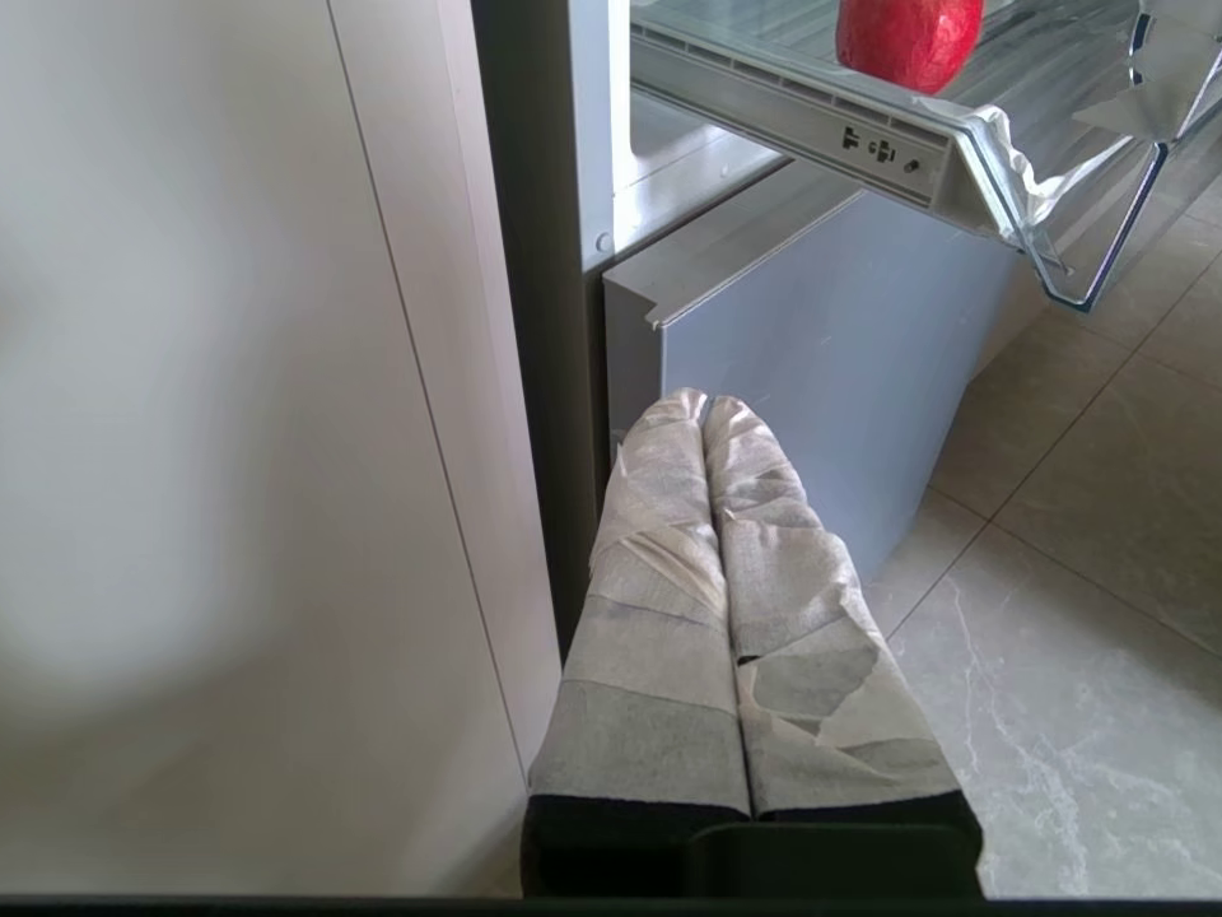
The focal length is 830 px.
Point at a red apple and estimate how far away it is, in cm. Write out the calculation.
Location: (908, 40)
Endpoints: (836, 47), (973, 47)
Apparent size = 973 − 836 = 137 px
Physical size ≈ 7.3 cm
Distance = focal length × physical size / apparent size = 830 × 7.3 / 137 = 44.2 cm
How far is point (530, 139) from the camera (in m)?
0.43
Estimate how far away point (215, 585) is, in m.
0.42
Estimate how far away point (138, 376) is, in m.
0.33
